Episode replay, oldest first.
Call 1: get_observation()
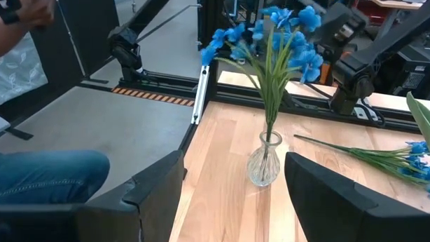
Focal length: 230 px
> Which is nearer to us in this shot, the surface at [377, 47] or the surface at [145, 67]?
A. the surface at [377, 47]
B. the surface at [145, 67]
A.
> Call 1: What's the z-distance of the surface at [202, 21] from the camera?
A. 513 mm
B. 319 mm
A.
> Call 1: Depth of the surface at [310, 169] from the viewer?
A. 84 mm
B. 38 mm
A.
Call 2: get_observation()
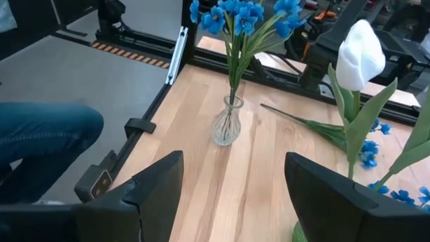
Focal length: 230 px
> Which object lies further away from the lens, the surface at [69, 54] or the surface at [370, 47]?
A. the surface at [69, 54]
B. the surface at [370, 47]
A.
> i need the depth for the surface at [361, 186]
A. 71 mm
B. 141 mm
A.
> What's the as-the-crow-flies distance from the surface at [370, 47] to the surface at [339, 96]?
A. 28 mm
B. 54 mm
B.
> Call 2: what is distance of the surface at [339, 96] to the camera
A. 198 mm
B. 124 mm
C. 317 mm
A.
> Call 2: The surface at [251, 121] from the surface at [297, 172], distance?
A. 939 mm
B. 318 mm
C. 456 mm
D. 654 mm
C.
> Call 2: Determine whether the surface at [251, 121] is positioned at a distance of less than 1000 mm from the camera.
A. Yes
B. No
A.
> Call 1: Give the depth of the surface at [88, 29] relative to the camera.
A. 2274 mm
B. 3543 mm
A.
